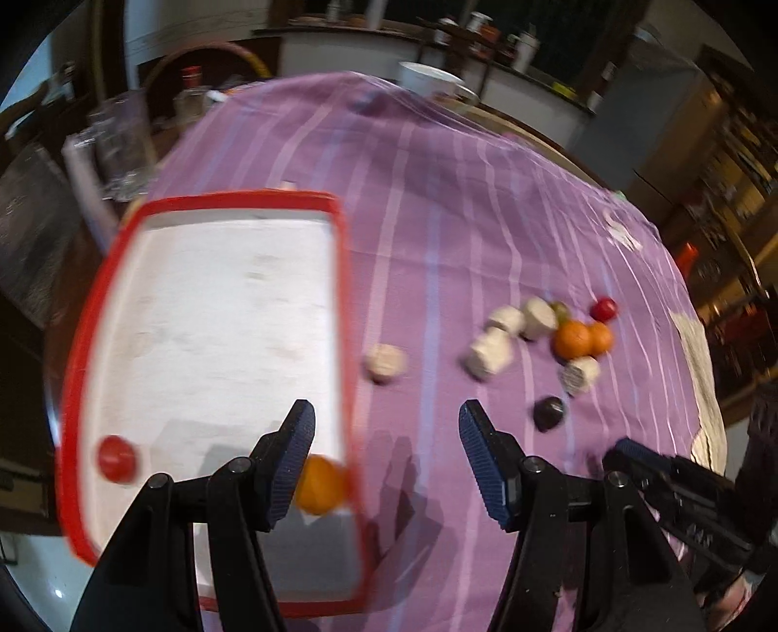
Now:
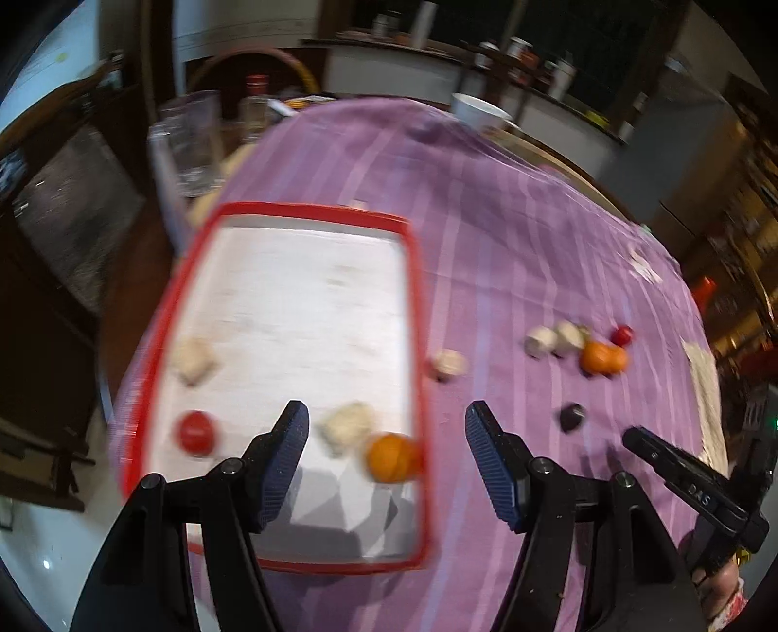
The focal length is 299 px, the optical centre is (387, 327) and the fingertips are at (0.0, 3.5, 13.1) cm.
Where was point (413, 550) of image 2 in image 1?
[353, 588]
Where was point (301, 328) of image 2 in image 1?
[216, 333]
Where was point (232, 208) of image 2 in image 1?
[151, 207]
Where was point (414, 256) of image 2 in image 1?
[344, 236]
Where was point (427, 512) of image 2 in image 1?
[363, 543]
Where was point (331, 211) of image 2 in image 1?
[252, 196]
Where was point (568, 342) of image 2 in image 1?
[539, 322]
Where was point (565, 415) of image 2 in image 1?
[540, 411]
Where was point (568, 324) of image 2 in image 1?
[539, 302]
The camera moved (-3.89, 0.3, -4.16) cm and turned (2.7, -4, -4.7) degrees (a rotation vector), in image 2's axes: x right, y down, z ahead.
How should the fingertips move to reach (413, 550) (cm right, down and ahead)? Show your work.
Match in image 1: (353, 588)
Lens distortion: too large to triangulate
Depth: about 15.8 cm
Right of the camera: about 1.7 cm
Down from the camera: about 14.8 cm
From the fingertips = (right, down, depth) - fingertips = (1.7, 14.8, 15.8) - (0.0, 3.5, 13.1) = (1.7, 11.3, 2.7) cm
Would the fingertips close on that exact spot? no
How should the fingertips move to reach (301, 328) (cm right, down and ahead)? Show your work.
Match in image 1: (216, 333)
Lens distortion: too large to triangulate
Depth: about 23.6 cm
Right of the camera: about -7.0 cm
Down from the camera: about 0.1 cm
From the fingertips = (right, down, depth) - fingertips = (-7.0, 0.1, 23.6) - (0.0, 3.5, 13.1) = (-7.0, -3.4, 10.5) cm
Would the fingertips close on that exact spot? no
